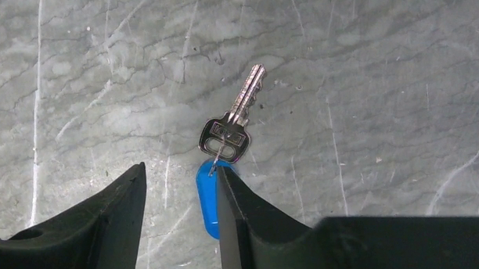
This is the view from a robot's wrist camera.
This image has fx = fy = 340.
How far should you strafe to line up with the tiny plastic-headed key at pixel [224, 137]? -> right: 2.1 cm
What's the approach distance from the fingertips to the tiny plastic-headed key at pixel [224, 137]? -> 2.9 cm
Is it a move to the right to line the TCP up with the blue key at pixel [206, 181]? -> yes
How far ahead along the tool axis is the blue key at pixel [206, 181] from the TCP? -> 1.4 cm
